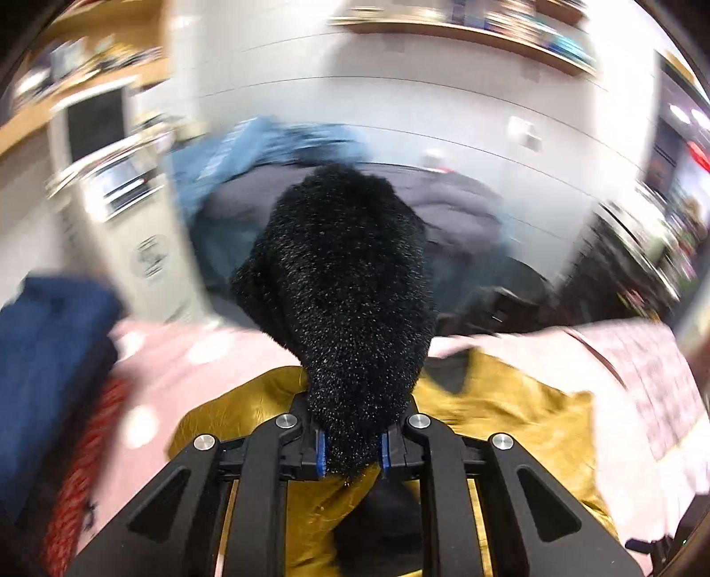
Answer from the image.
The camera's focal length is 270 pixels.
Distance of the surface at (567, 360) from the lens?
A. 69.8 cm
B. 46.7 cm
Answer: B
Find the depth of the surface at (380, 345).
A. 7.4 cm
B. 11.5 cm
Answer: A
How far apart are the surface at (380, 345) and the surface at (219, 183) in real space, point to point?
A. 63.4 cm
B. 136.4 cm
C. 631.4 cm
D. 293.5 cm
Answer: B
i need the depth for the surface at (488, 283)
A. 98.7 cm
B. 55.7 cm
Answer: A
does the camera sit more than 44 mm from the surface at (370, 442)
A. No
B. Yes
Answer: B
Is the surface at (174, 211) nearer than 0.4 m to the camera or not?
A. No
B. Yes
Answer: A
